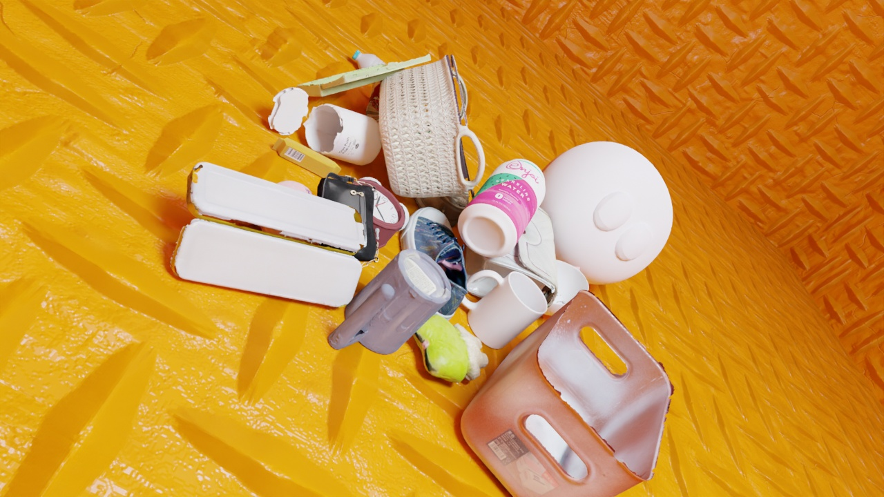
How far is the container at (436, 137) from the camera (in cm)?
98.8
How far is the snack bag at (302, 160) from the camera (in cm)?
89.5
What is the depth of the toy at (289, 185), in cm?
75.6
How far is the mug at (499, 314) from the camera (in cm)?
90.6
